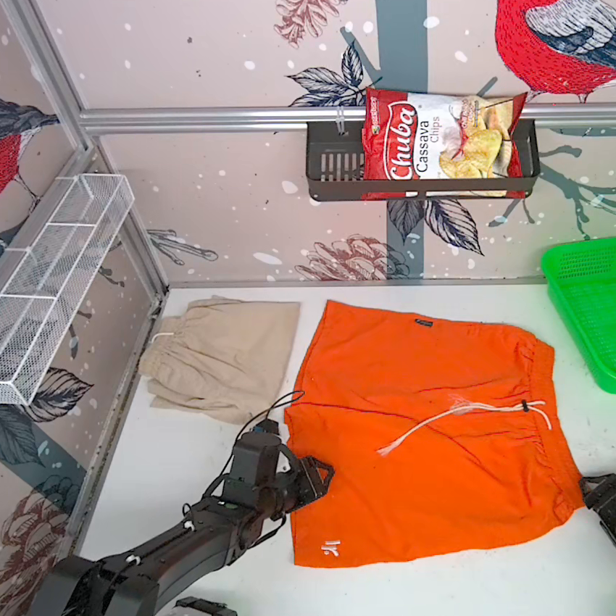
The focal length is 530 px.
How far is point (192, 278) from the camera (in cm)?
126.7
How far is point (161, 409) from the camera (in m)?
1.02
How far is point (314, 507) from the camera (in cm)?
89.7
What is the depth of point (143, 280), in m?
1.22
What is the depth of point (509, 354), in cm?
108.0
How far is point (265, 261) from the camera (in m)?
1.23
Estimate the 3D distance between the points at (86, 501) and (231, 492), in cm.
43.2
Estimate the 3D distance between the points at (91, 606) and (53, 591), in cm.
4.0
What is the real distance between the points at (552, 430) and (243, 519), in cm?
58.0
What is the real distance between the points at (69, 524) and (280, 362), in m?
0.46
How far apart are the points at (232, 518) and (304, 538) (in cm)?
24.9
